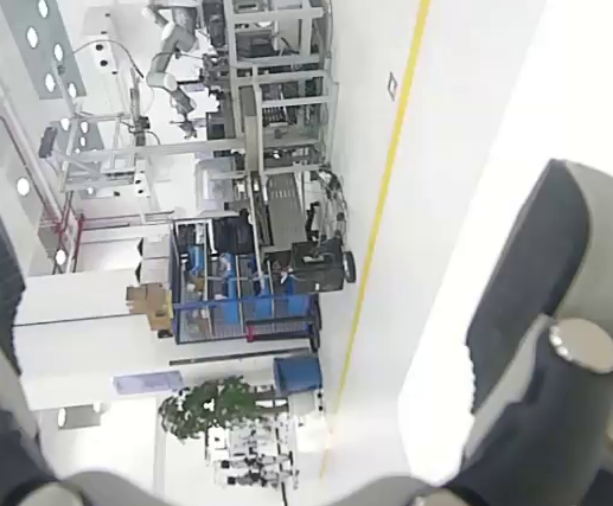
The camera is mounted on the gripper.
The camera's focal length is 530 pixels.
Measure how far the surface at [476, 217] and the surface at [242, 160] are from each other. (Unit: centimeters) 422.2 centimeters
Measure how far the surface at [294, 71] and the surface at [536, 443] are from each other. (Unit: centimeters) 425.8 centimeters
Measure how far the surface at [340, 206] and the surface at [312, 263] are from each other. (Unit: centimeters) 51.3 centimeters
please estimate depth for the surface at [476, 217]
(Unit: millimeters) 519 millimeters
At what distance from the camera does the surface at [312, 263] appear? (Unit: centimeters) 433.7 centimeters
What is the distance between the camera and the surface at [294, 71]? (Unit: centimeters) 405.8 centimeters
